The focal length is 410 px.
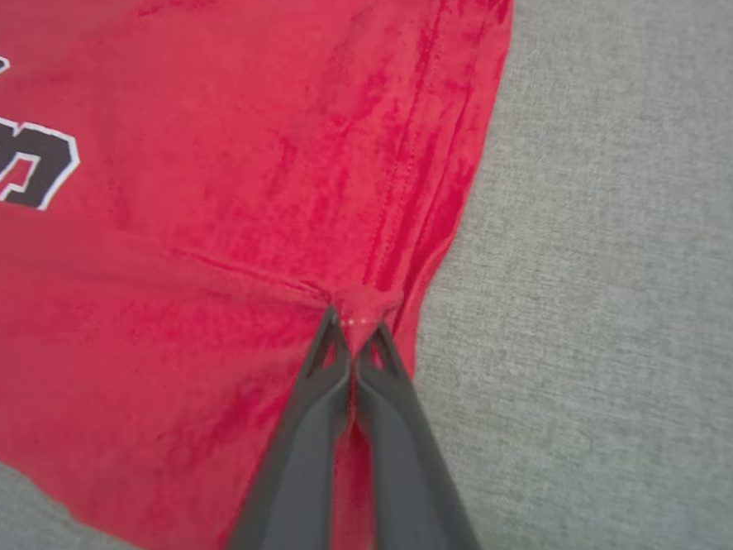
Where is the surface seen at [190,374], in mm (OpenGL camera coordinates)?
(-55, -31, -122)

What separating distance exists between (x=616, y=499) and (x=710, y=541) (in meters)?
0.024

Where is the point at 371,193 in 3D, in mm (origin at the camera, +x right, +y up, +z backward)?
(1, 28, -139)

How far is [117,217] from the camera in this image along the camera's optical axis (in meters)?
0.142

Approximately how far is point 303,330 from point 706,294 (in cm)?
11.9

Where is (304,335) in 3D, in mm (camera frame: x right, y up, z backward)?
(-19, -18, -123)

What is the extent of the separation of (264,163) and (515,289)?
3.76 inches

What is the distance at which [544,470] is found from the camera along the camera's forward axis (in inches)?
4.36

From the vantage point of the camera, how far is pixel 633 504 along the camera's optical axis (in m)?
0.107

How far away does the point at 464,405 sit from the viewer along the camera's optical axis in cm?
11.7

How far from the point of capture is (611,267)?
0.128 meters

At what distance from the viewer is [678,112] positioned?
0.482ft

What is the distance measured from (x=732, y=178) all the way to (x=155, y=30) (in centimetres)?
23.2

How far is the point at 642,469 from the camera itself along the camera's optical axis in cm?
10.9

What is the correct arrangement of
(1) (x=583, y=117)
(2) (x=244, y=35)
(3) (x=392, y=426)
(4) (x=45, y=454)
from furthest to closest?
(2) (x=244, y=35)
(1) (x=583, y=117)
(4) (x=45, y=454)
(3) (x=392, y=426)

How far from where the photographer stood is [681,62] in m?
0.156

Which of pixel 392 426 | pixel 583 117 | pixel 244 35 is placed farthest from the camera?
pixel 244 35

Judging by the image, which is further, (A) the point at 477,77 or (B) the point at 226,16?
(B) the point at 226,16

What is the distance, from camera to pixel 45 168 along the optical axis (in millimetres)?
154

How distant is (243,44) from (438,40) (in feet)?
0.264

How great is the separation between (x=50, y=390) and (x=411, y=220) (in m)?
0.131

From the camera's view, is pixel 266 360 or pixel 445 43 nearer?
pixel 266 360

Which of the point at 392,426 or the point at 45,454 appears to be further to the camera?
the point at 45,454
